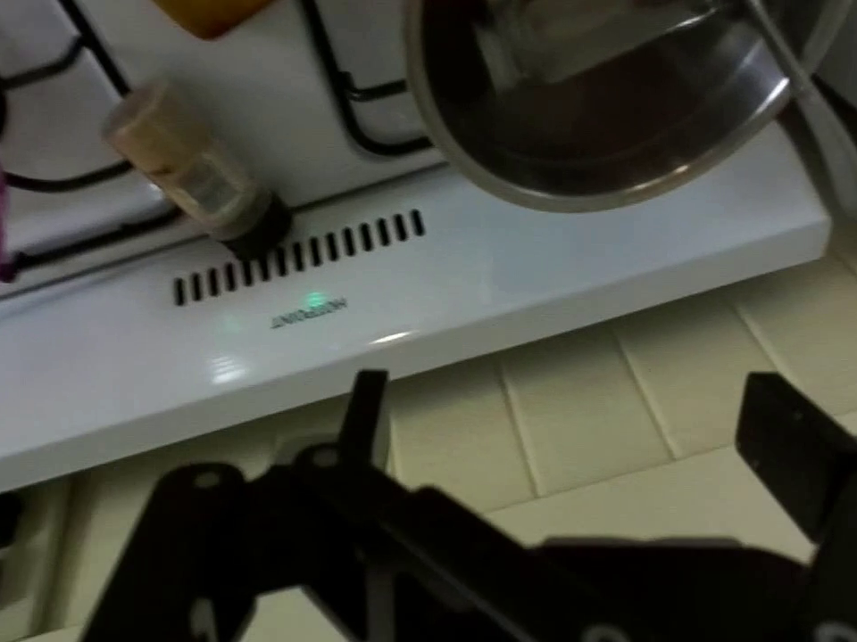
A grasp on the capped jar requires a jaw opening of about 42 mm.
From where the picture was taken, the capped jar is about 343 mm away.
